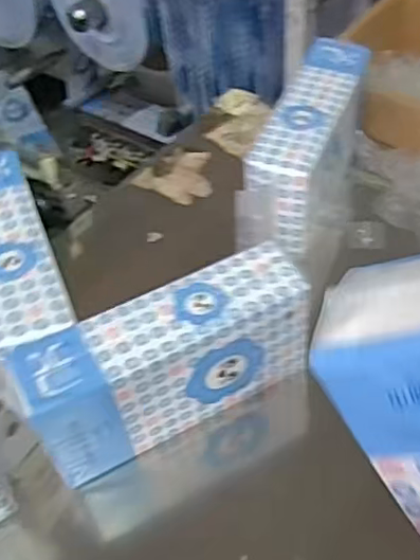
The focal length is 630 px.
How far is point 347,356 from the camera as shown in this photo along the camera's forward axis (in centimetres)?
31.3

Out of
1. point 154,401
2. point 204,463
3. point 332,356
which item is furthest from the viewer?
point 204,463

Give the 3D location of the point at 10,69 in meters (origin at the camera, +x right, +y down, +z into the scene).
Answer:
(-0.747, -0.784, 2.702)

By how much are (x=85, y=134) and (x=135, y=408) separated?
6.112 feet

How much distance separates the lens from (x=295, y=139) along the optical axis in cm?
89.2

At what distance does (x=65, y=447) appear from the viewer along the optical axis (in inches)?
26.67

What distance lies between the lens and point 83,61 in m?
2.44

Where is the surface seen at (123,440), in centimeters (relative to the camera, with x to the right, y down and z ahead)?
(-9.7, 18.6, 72.0)

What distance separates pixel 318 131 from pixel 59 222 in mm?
421

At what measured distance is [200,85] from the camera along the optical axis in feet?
6.40

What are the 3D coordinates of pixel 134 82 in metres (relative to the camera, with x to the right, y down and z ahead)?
(-0.249, -0.680, 2.419)

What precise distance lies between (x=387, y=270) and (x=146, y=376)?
376mm

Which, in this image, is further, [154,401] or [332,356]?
[154,401]

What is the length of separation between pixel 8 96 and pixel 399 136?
2008 mm

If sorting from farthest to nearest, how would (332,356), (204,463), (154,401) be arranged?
(204,463), (154,401), (332,356)

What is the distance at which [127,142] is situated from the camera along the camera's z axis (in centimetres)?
227.3

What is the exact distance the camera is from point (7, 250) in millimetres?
782

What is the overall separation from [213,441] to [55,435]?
0.23 meters

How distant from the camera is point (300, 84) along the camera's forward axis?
0.97 meters

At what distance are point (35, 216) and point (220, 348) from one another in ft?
0.95

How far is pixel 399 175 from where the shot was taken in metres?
1.06
